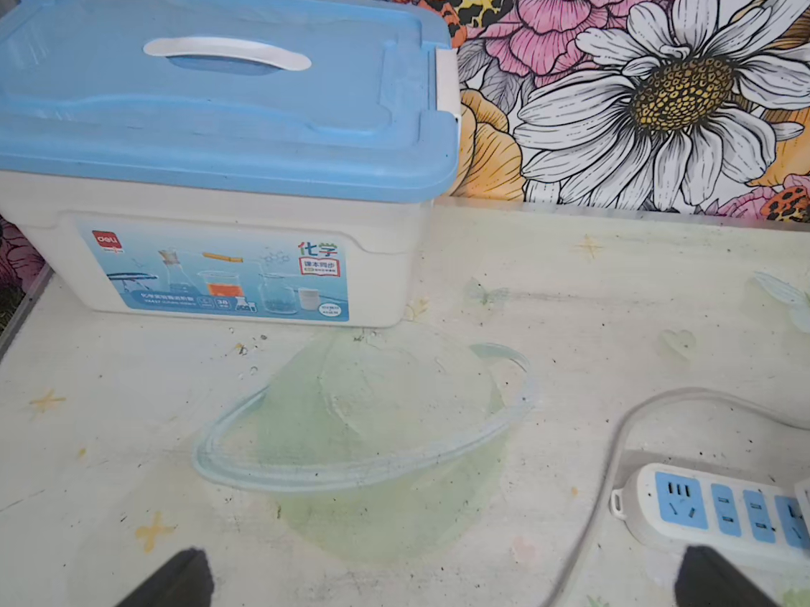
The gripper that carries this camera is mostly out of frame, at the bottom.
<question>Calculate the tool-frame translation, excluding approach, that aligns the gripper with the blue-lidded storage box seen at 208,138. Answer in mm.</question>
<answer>146 mm left; 41 mm up</answer>
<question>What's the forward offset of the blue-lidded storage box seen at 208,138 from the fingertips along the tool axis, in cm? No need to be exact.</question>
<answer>24 cm</answer>
